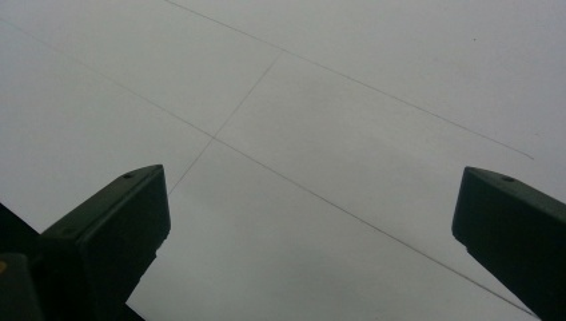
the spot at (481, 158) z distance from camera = 186 mm
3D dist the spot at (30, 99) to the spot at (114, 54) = 71 mm
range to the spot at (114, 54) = 239 mm
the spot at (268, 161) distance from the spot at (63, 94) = 173 mm
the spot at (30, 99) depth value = 223 mm
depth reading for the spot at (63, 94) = 224 mm
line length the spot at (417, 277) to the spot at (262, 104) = 147 mm
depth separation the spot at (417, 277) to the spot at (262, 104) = 51 mm
